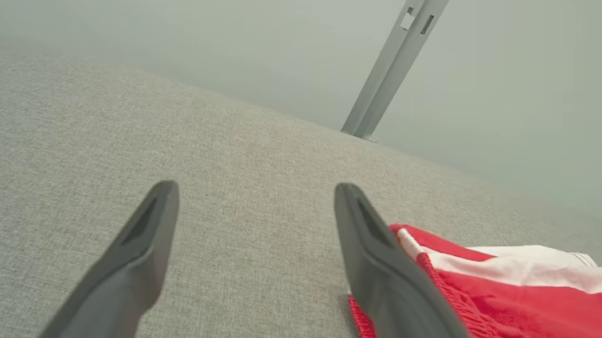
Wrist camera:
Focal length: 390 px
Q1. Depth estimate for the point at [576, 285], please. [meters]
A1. 0.358

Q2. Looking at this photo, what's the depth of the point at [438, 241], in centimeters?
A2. 30.4

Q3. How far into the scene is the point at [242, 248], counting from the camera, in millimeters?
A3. 254

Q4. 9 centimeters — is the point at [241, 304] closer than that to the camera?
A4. no

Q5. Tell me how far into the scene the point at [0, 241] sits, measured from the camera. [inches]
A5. 7.4

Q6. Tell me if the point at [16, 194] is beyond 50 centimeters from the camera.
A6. no

